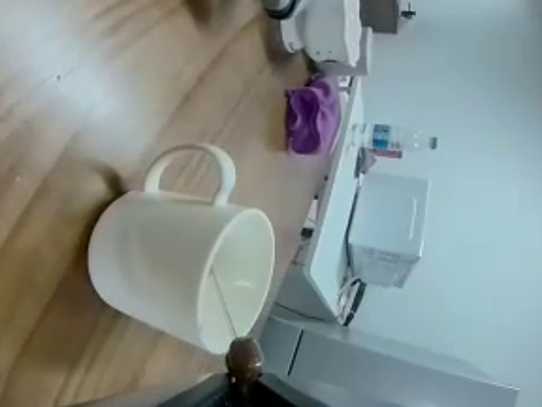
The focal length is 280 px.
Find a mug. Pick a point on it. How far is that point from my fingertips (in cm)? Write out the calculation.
Where the fingertips would meet: at (231, 379), depth ~ 10.7 cm
Mug: at (181, 264), depth ~ 12.5 cm
Ahead = object depth - fingertip depth = 12.5 - 10.7 = 1.8 cm
Right of the fingertips ~ -2.3 cm
Down from the fingertips ~ -4.4 cm
Straight-line distance = sqrt(ahead**2 + right**2 + down**2) = sqrt(1.8**2 + (-2.3)**2 + (-4.4)**2) = 5.3 cm
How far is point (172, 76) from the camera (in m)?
0.193
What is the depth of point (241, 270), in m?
0.189
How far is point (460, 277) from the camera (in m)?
1.337
